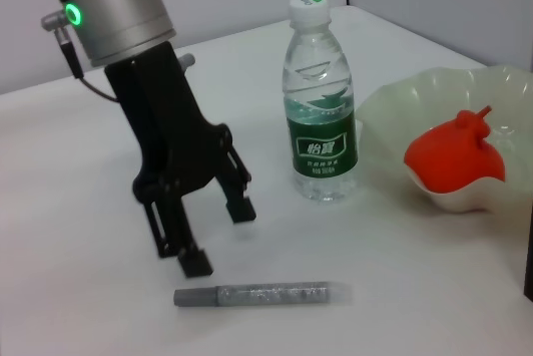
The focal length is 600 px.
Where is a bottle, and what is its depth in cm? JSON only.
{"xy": [321, 109], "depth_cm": 49.4}
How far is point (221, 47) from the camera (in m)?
0.903
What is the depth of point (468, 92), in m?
0.616
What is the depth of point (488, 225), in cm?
49.3
